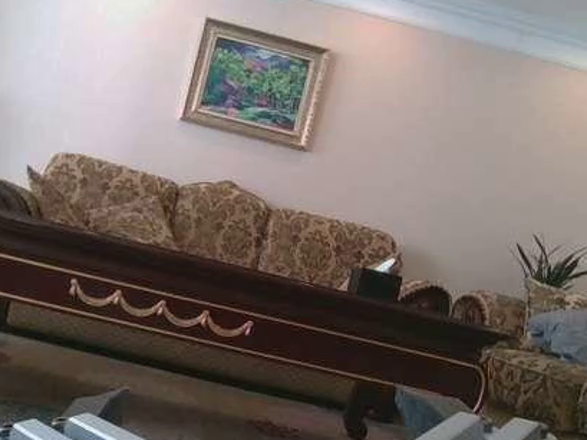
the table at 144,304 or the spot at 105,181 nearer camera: table at 144,304
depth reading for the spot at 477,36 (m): 3.77
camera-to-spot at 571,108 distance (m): 3.82
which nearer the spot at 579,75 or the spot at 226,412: spot at 226,412
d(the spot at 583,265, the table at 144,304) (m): 3.26
